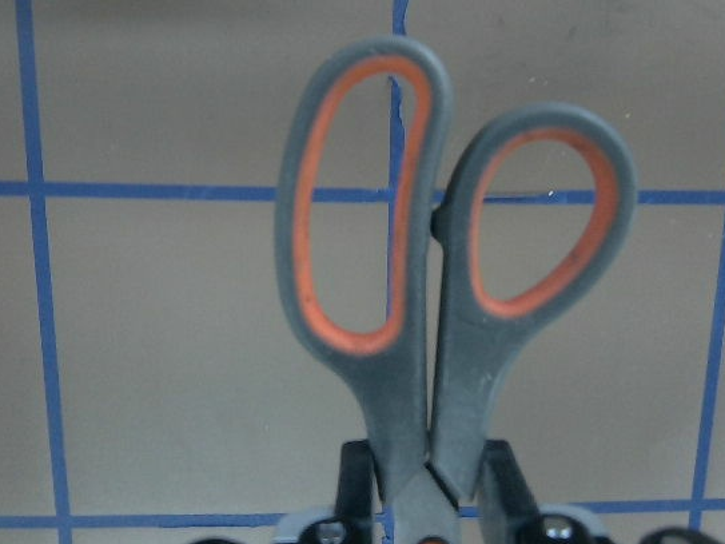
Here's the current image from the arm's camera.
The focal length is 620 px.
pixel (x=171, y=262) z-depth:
42.6 centimetres
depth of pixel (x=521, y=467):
46.5 centimetres
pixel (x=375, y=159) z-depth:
41.7 centimetres
